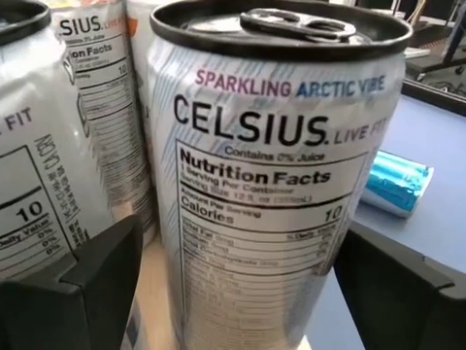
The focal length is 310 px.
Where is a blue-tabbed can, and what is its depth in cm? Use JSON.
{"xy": [399, 178], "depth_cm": 28.1}
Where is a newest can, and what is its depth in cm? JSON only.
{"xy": [3, 198], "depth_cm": 6.1}
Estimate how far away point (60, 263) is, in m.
0.068
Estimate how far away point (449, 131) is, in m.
0.428
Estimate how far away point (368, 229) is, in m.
0.091
